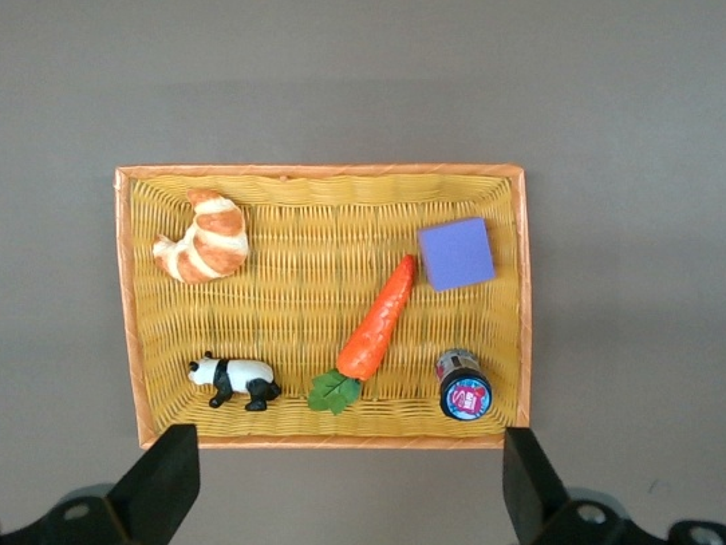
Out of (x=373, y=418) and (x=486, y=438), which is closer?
(x=486, y=438)

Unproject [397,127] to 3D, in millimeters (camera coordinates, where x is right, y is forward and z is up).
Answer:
(37, 548, 154)

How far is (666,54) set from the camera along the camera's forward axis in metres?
0.529

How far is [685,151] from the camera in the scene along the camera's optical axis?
54.0 centimetres

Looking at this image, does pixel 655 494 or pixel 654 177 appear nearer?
pixel 654 177

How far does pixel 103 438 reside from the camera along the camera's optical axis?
598mm

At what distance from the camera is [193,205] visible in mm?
527

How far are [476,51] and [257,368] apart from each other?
0.406 meters

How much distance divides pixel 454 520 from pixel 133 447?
0.376 meters

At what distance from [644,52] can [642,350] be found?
12.69 inches

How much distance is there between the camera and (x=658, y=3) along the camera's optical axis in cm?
52.4

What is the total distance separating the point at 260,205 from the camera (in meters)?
0.559

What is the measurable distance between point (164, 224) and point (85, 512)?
0.477 meters

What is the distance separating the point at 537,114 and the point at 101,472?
628 mm

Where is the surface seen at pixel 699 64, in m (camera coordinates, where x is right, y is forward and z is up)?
(0.359, 0.529, 0.221)

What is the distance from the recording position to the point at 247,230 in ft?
1.844

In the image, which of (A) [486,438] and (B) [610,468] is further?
(B) [610,468]

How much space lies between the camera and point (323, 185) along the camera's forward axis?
20.25 inches

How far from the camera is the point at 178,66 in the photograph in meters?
0.548

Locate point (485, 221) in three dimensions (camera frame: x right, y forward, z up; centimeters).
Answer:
(12.7, 53.1, 5.3)

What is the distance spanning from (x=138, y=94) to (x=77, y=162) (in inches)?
3.92
